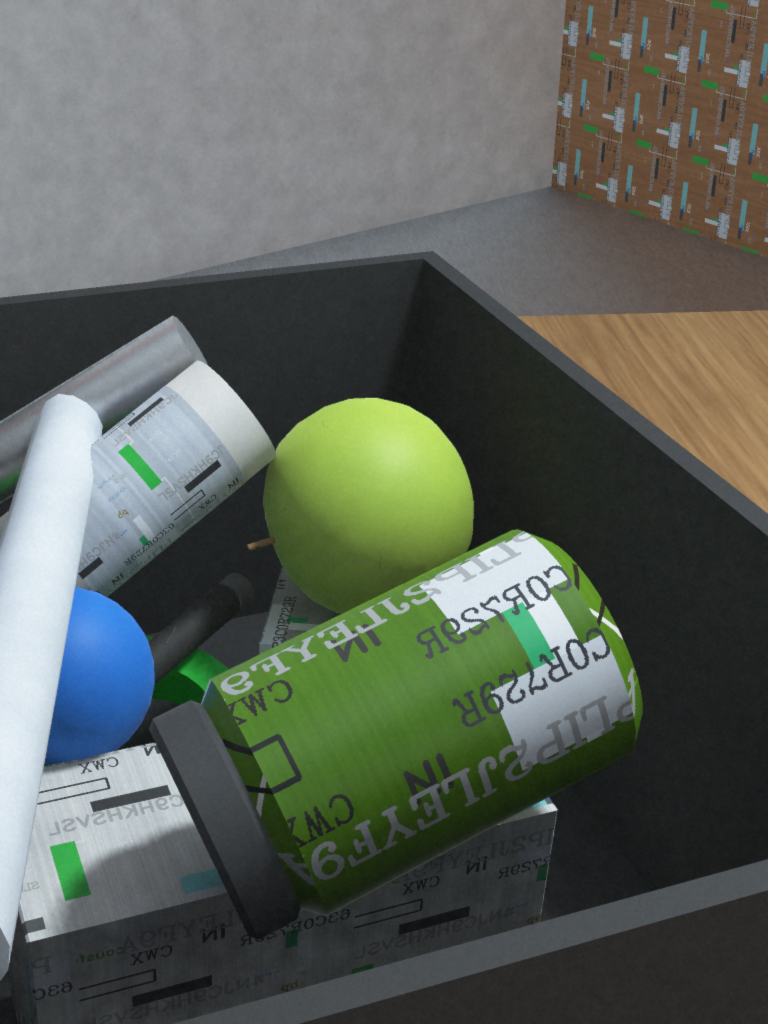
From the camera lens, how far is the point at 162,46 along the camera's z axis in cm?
302.1

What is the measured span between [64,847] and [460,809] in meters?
0.12

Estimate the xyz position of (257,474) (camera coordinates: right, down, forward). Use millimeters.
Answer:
(-57, -17, 687)

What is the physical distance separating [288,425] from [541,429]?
140mm

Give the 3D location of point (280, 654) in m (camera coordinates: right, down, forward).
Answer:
(-0.027, 0.037, 0.399)

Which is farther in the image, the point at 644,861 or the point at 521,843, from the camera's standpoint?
the point at 644,861

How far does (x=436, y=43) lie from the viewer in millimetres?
3475

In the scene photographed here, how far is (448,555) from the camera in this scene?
55.2 cm

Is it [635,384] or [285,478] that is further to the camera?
[635,384]

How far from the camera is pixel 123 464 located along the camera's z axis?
53.2 cm

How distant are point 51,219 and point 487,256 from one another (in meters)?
0.97

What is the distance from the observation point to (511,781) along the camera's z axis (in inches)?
15.39

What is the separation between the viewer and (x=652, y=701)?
53.8 centimetres

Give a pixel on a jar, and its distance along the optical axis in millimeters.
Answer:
(402, 729), 380 millimeters

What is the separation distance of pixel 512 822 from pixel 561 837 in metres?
0.14

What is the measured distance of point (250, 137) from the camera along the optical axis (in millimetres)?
3241

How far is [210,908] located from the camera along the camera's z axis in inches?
16.74

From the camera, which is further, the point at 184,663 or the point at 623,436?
the point at 184,663
